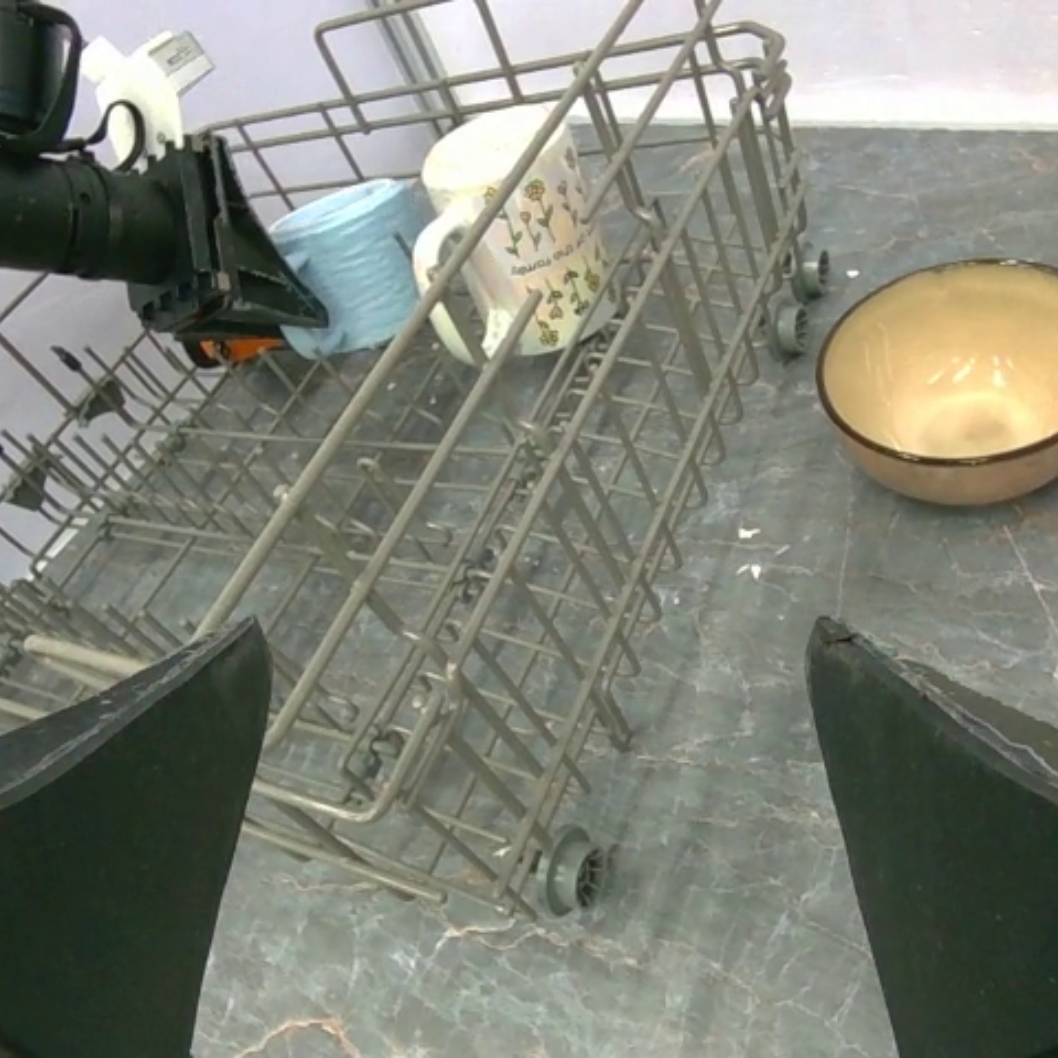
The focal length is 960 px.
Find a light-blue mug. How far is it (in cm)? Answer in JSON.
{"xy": [347, 232], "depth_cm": 58.7}
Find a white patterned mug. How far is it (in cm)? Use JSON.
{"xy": [541, 254], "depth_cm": 53.1}
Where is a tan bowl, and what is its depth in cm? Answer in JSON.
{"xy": [975, 358], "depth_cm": 47.1}
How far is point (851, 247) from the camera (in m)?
0.60
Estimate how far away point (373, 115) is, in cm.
93.0
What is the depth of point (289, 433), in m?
0.71
